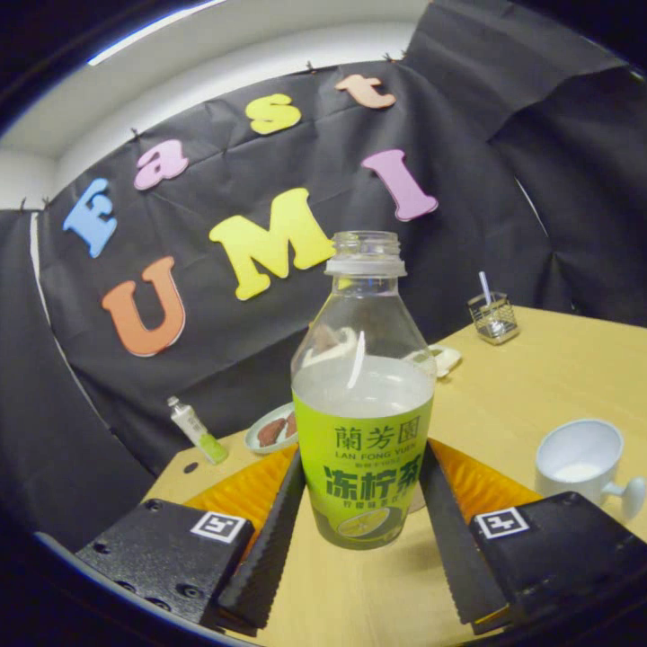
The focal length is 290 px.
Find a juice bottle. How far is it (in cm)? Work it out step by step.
Position in the image: (361, 360)
Edge pixels: (292, 389), (433, 389)
Apparent size = 433 - 292 = 141 px
Physical size ≈ 5.5 cm
Depth = focal length · physical size / apparent size = 290 · 5.5 / 141 = 11.3 cm
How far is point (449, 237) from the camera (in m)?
0.851
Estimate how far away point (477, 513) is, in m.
0.073
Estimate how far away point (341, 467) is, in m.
0.104
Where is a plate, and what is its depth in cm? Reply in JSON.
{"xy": [281, 412], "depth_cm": 71.9}
